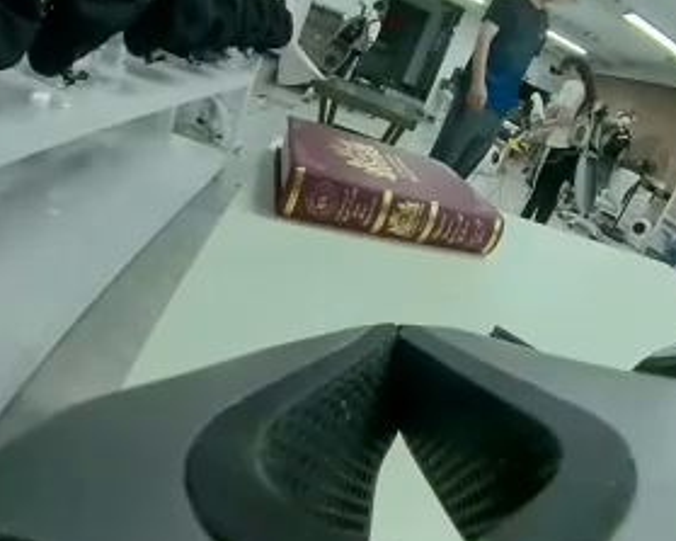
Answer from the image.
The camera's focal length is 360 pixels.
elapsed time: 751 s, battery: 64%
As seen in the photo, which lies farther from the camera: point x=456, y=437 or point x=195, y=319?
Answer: Point x=195, y=319.
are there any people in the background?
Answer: yes, there are
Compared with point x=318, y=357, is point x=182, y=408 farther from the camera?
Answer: No.
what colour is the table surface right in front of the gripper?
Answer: white
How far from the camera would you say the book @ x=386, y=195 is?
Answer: ~0.303 m.
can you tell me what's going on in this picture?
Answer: a dark gripper points at a thick maroon book with gold decoration lying on a white table, with people and equipment in a bright room behind it.
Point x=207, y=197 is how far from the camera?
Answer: ~1.753 m.
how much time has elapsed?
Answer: 751 s
